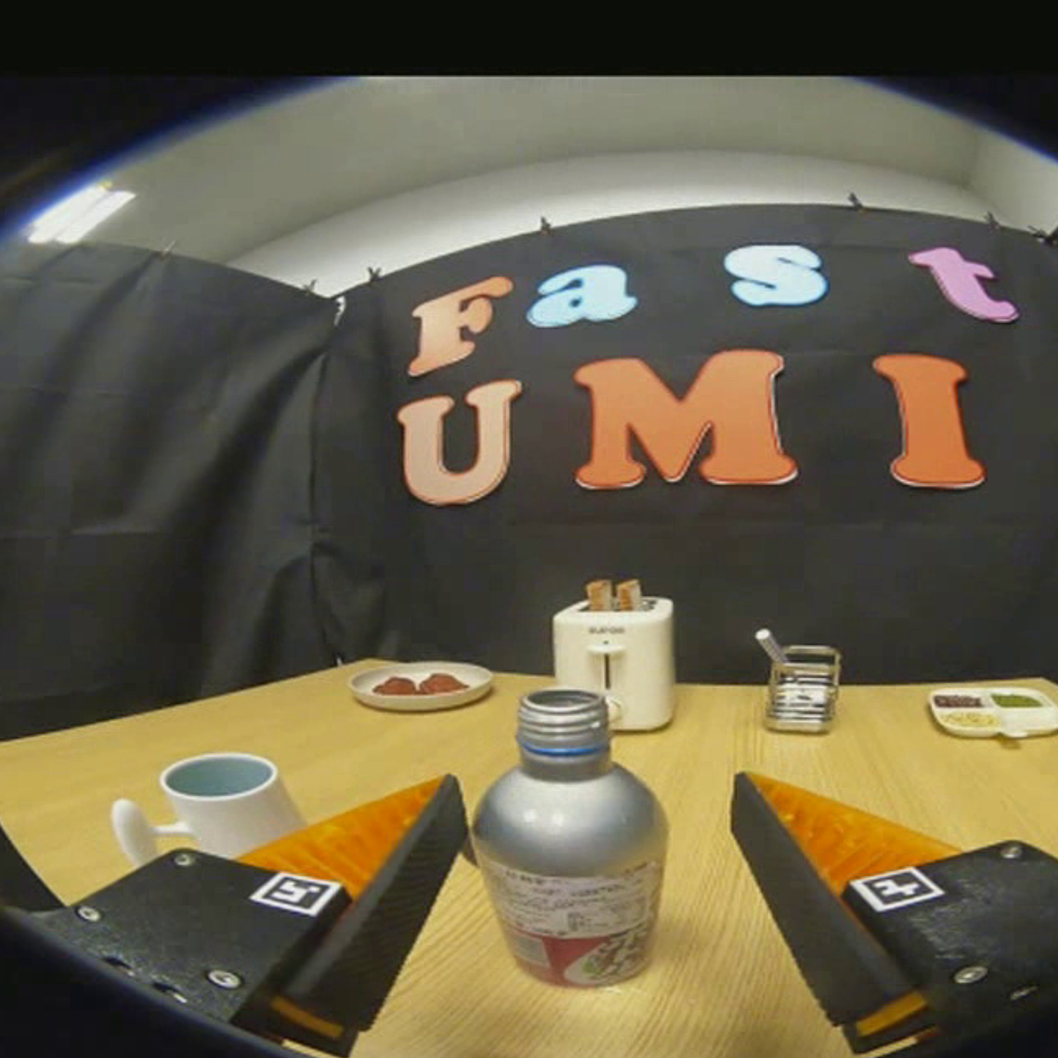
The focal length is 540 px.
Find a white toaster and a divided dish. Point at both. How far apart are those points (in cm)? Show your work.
White toaster: at (613, 660), depth ~ 54.5 cm
Divided dish: at (996, 711), depth ~ 44.5 cm
Difference across the image ~ 42.3 cm
Depth difference = 54.5 - 44.5 = 10.0 cm
Distance = sqrt(difference across the image**2 + depth difference**2) = sqrt(42.3**2 + 10.0**2) = 43.5 cm
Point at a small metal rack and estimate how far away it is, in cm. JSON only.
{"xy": [801, 690], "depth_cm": 52.2}
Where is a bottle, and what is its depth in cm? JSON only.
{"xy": [570, 840], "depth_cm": 14.6}
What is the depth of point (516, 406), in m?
0.870
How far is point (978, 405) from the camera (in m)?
0.624
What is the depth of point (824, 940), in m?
0.070
